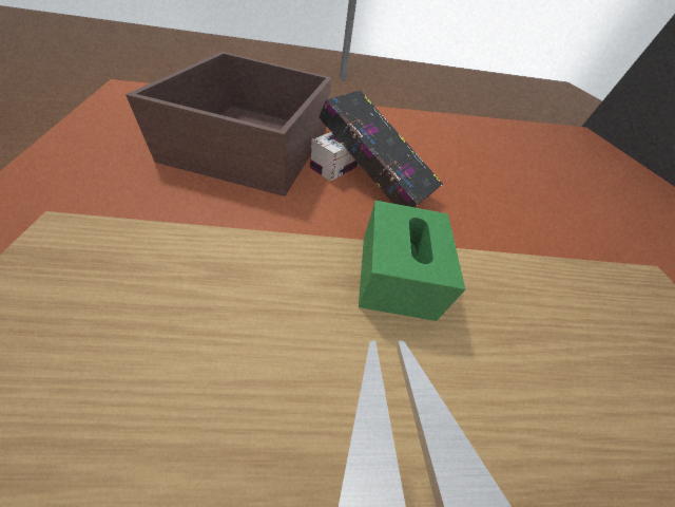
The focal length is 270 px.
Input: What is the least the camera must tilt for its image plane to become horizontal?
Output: approx. 41°
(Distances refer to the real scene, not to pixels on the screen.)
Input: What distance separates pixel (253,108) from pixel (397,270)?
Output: approx. 368 millimetres
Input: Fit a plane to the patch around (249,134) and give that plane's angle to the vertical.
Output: approx. 0°
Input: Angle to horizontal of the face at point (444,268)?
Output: approx. 0°
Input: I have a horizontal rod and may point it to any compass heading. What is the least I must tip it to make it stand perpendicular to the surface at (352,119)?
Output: approx. 69°
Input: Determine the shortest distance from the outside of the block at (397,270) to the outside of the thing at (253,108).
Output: approx. 102 millimetres
